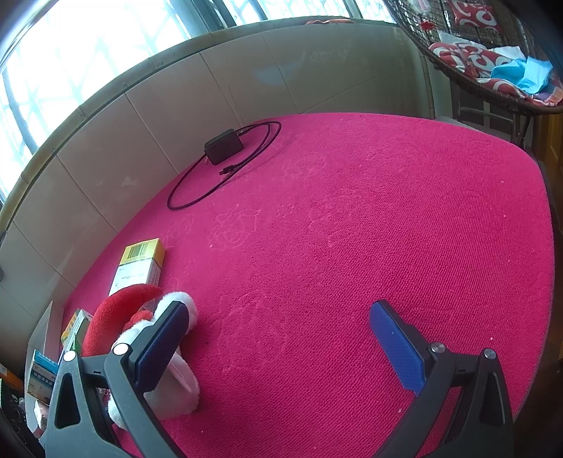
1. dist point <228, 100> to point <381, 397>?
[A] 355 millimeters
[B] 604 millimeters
[B] 604 millimeters
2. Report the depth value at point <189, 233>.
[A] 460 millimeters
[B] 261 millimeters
[B] 261 millimeters
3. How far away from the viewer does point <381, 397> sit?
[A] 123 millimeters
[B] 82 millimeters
[B] 82 millimeters
